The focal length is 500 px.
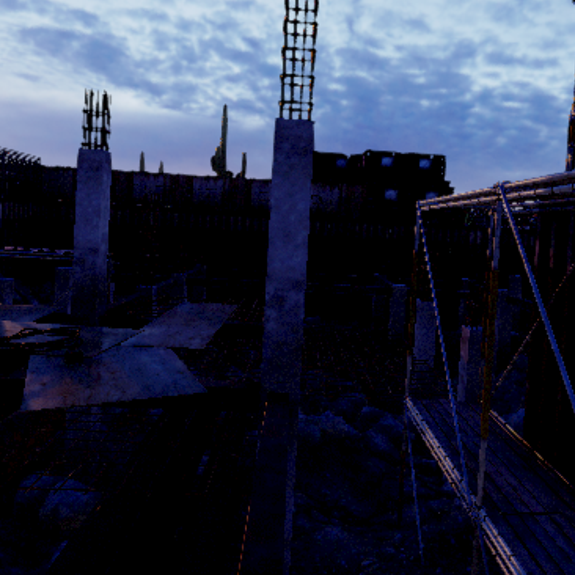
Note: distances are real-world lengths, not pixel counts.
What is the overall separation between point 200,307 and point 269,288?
301 inches

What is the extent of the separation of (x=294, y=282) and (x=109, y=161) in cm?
759

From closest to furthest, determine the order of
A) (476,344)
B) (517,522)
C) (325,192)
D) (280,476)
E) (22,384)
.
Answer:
(280,476) → (517,522) → (22,384) → (476,344) → (325,192)

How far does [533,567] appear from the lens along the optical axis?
5259mm

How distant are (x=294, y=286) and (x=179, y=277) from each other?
1591cm

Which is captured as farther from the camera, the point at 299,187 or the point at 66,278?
the point at 66,278

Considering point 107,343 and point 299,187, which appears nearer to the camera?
point 299,187

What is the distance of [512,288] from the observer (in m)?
32.6

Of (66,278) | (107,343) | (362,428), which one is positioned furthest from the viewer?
(66,278)

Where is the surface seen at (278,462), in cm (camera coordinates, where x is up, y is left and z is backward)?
(-185, 7, -561)

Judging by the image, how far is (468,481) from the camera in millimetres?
7007

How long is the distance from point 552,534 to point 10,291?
18020 millimetres

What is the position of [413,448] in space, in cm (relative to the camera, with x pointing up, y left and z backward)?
(-491, -397, -1583)

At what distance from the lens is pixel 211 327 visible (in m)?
12.2

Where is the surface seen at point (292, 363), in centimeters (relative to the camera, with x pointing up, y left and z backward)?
(-113, -11, -784)

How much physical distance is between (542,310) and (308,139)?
427 cm

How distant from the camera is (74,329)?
36.8 feet

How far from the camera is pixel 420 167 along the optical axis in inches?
1427

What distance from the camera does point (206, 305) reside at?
1534 centimetres

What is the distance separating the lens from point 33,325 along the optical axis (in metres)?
11.4

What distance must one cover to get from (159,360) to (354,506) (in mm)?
5843

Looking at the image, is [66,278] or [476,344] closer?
[476,344]

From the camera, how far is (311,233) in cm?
3214
